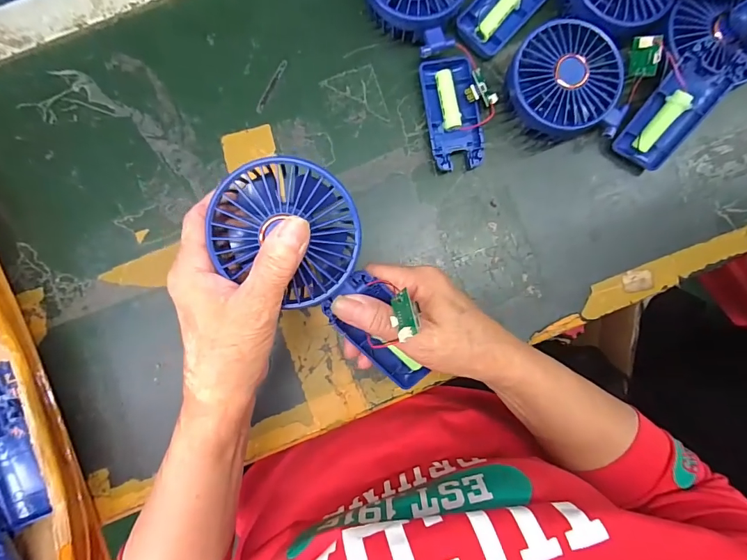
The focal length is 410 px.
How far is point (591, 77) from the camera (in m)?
0.308
